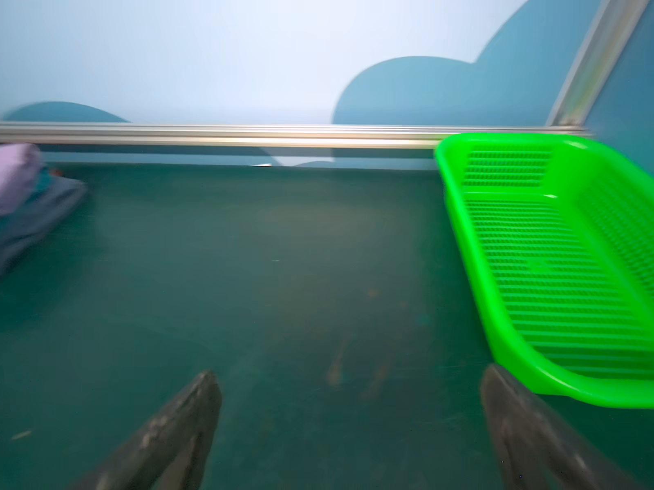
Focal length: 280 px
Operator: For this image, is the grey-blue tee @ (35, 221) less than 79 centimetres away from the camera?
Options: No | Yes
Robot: Yes
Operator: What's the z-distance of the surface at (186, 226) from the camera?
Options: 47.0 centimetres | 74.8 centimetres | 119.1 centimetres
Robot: 47.0 centimetres
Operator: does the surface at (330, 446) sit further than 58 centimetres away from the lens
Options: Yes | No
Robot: No
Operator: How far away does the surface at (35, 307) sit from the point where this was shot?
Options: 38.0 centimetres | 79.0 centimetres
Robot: 38.0 centimetres
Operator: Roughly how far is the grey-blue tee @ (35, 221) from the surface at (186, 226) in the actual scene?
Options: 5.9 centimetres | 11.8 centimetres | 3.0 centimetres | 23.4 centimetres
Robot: 23.4 centimetres
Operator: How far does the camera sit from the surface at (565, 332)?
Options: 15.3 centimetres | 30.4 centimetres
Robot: 30.4 centimetres
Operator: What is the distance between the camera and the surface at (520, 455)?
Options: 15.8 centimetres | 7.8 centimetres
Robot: 7.8 centimetres
